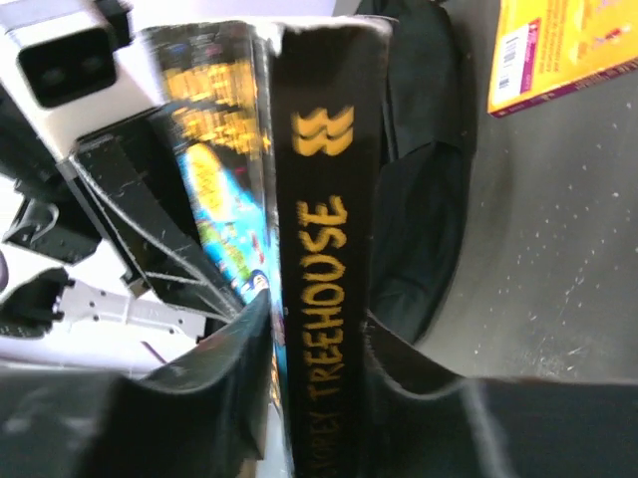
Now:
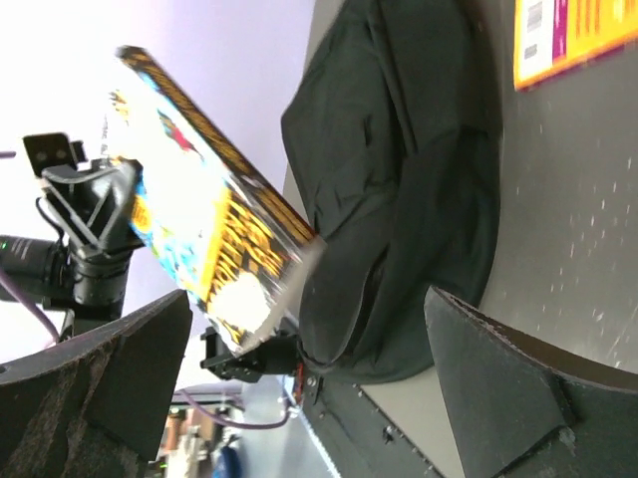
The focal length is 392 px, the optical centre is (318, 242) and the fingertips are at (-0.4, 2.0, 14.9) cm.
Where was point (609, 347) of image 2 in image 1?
[537, 344]
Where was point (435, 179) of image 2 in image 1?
[407, 185]
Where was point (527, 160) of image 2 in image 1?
[492, 178]
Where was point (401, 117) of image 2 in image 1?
[387, 128]
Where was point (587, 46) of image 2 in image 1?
[548, 81]
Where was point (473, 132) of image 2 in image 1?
[447, 148]
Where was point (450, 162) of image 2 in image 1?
[422, 172]
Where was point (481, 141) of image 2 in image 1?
[455, 157]
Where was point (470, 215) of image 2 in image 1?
[437, 222]
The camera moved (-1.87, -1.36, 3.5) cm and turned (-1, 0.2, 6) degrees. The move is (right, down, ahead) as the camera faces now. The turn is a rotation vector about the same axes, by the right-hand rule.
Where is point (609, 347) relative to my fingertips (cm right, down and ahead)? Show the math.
Match in image 1: (537, 344)
Lens distortion: small
With the camera's turn undone = (537, 344) rotated by (1, -0.2, -6) degrees = (543, 313)
Parallax in x = 543 - 609 = -66 px
Pixels from centre = 543 - 318 = 225 px
Depth = (focal length × move right - pixels from centre × move ahead) / parallax = (392 × (-1.87) - 225 × 3.5) / (-66) = (-733.04 - 787.5) / (-66) = -1520.54 / (-66) = 23.0 cm
Right of the camera ≈ 17.3 cm
Down from the camera ≈ 6.2 cm
From the fingertips = (right, down, depth) - fingertips = (17.3, 6.2, 23.0) - (-0.4, 2.0, 14.9) = (17.7, 4.2, 8.1) cm
Would closing now pinch that exact spot? no
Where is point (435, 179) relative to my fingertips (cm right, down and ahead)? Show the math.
Match in image 1: (407, 185)
Lens distortion: small
With the camera's turn undone = (407, 185) rotated by (1, -0.2, -6) degrees = (399, 169)
Parallax in x = 399 - 435 = -36 px
Pixels from centre = 399 - 318 = 81 px
Depth = (focal length × move right - pixels from centre × move ahead) / parallax = (392 × (-1.87) - 81 × 3.5) / (-36) = (-733.04 - 283.5) / (-36) = -1016.54 / (-36) = 28.2 cm
Right of the camera = (x - centre x) × depth / focal length = (435 - 318) × 28.2 / 392 = 8.4 cm
Down from the camera = (y - centre y) × depth / focal length = (179 - 242) × 28.2 / 392 = -4.5 cm
From the fingertips = (right, down, depth) - fingertips = (8.4, -4.5, 28.2) - (-0.4, 2.0, 14.9) = (8.8, -6.5, 13.3) cm
Would closing now pinch that exact spot? no
